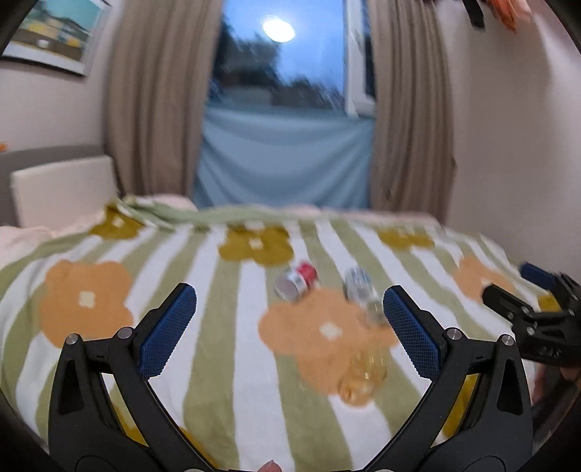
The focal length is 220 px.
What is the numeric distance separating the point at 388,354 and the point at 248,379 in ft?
0.876

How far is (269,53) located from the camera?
3.791 feet

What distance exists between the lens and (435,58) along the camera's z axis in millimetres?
1058

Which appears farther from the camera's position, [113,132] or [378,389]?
[113,132]

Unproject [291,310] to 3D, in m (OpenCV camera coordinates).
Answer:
(0.006, 0.196, 0.485)

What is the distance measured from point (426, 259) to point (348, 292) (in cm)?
39.1

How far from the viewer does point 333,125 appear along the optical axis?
50.67 inches

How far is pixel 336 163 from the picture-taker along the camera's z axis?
139.1 cm

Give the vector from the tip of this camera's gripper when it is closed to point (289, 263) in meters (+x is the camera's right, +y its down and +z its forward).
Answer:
(0.001, 0.084, 0.543)

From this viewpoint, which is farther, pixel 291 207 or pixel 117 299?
pixel 291 207

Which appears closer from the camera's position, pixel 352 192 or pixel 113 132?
pixel 113 132

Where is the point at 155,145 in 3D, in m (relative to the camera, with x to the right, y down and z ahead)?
(-0.655, -0.386, 0.904)

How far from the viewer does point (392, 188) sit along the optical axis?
1.304 meters

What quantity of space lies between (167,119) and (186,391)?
1101mm

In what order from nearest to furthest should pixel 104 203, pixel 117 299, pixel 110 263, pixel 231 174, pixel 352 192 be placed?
1. pixel 117 299
2. pixel 110 263
3. pixel 104 203
4. pixel 231 174
5. pixel 352 192

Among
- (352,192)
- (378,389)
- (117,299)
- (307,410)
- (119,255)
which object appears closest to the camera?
(307,410)

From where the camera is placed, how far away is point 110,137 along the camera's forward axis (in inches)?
32.81

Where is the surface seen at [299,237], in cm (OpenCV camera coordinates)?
(3.9, 4.7, 82.9)

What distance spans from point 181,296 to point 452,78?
192.4cm

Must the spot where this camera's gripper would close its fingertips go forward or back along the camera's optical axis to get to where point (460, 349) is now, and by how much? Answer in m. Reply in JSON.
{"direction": "back", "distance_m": 0.080}

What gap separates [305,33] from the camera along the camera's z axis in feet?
3.724

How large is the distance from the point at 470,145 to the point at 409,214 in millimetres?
684

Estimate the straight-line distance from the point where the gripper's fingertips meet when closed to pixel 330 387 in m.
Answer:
0.288

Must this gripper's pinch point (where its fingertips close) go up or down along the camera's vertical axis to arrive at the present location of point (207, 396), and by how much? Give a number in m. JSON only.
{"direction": "down", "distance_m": 0.224}

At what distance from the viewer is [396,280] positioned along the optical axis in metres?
0.605

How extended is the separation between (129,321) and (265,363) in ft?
0.977

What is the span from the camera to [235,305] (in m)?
0.483
